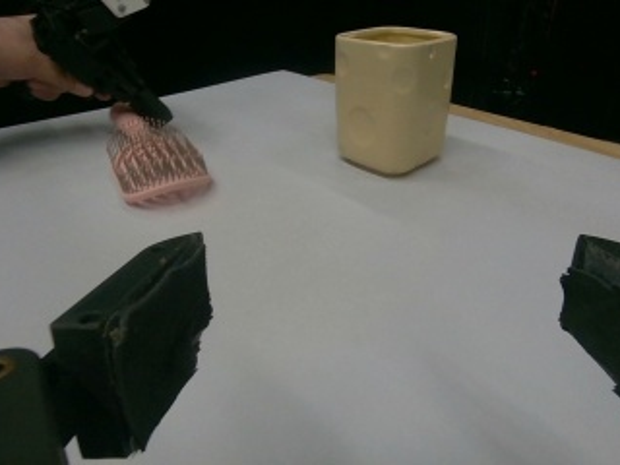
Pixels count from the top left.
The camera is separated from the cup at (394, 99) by 32.4 centimeters.
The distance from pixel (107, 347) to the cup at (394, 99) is 30.3 centimeters.
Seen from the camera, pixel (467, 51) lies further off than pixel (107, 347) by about 141.8 centimeters.
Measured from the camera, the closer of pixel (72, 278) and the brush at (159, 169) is pixel (72, 278).
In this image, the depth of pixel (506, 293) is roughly 23.6 centimeters.
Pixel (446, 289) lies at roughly 24.1 centimeters from the camera.
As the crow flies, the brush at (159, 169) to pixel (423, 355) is 25.2 centimeters.
